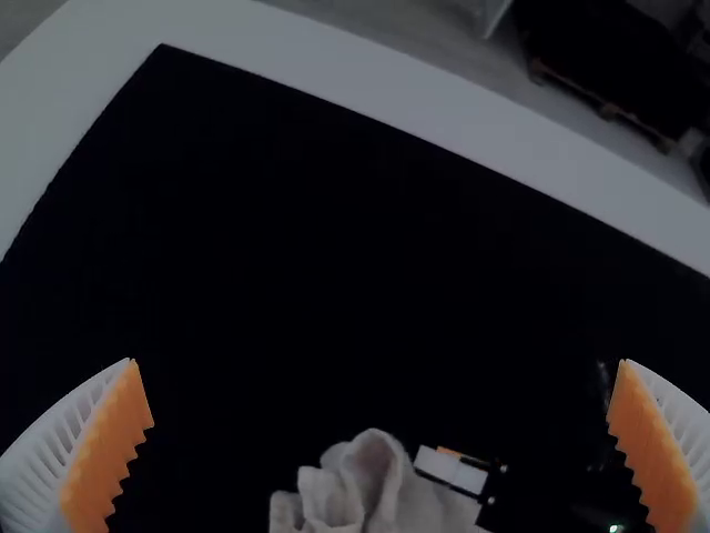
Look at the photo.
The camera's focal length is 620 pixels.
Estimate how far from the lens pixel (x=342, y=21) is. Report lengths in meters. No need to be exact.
2.6m

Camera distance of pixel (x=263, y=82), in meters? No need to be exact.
0.8m

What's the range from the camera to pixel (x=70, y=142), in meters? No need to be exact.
0.6m

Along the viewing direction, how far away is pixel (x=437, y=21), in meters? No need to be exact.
3.0m

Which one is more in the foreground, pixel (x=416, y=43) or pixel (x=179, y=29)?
pixel (x=179, y=29)

